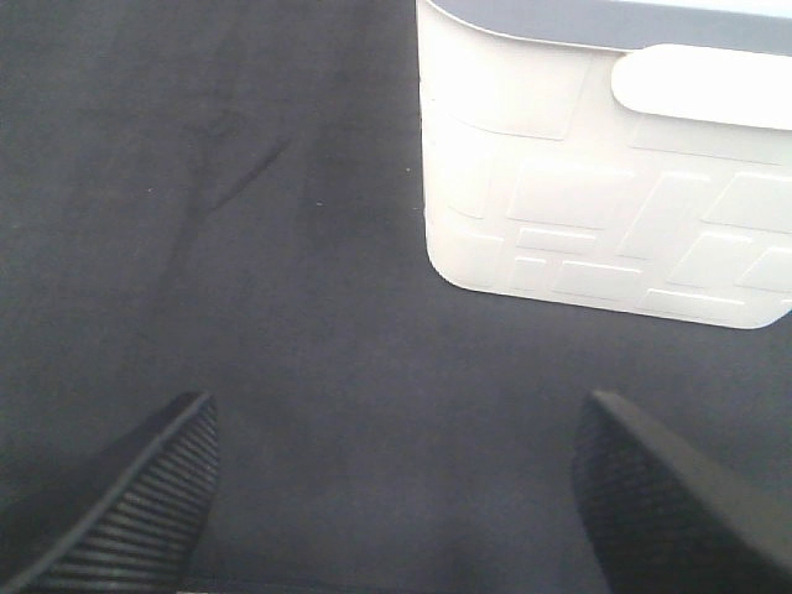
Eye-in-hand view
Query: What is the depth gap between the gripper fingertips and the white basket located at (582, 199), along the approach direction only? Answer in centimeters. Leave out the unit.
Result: 16.6
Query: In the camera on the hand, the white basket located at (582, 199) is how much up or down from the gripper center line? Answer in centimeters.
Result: 0.6 up
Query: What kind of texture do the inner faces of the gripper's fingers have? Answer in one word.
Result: Ridged
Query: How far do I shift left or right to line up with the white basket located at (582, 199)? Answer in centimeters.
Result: 8.6 to the right
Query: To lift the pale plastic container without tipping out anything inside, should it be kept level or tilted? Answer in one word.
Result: Level
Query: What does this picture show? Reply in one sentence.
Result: A white plastic container with a grey rim sits on a dark cloth-like surface, with two dark ridged gripper fingers in the lower corners.
